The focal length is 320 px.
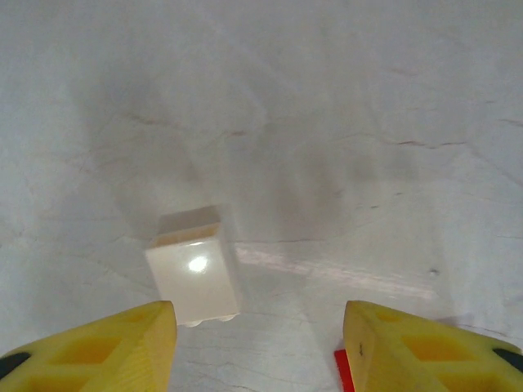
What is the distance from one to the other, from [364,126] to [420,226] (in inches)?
2.07

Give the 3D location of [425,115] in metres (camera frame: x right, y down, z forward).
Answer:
(0.068, -0.033, 0.128)

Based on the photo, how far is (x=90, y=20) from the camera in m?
0.119

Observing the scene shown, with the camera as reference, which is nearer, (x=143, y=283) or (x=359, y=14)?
(x=359, y=14)

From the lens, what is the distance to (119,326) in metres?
0.074

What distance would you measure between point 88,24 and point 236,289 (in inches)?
4.82

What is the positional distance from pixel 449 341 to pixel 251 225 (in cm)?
8.9

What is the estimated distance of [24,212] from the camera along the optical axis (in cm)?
14.3

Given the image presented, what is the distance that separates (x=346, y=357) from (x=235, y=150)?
0.114m

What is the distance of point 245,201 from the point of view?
14.0 centimetres

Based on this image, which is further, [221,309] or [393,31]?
[221,309]

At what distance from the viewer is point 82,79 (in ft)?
0.413

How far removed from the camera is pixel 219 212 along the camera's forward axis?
142 mm

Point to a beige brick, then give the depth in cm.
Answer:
(194,277), 13.4 cm

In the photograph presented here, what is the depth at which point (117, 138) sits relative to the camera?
133 mm

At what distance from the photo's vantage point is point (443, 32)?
119 millimetres

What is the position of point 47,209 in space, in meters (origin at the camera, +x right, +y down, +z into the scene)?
(-0.094, 0.005, 0.142)

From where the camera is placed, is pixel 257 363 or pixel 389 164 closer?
pixel 389 164
